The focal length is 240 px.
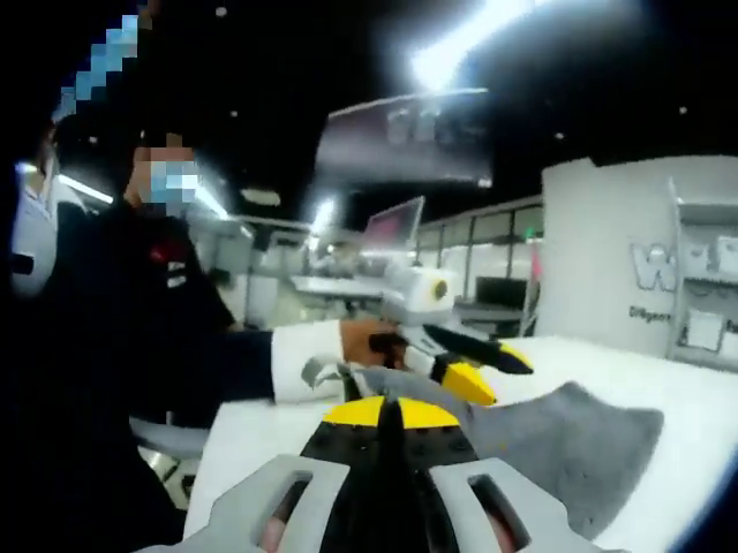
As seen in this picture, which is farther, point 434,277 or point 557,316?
point 557,316

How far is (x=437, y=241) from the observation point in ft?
17.670

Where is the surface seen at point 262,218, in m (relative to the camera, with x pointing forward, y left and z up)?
(4.246, 2.408, 1.357)

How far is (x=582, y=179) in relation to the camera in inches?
74.39

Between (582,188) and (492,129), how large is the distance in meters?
2.479

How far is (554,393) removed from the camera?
0.808 feet

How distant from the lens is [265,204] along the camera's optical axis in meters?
4.290

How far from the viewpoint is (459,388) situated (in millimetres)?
187

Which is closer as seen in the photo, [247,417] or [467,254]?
[247,417]

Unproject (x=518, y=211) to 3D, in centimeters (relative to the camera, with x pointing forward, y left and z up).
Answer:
(347.9, -219.9, 125.4)

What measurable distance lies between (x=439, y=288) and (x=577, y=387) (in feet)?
0.801

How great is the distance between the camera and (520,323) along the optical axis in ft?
8.169

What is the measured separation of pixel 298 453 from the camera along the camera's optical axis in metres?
0.163

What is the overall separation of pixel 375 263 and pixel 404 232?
0.159 meters

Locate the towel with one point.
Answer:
(565, 442)

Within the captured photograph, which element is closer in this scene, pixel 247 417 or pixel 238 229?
pixel 247 417

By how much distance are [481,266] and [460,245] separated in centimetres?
74.2

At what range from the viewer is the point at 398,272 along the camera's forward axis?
11.13 inches
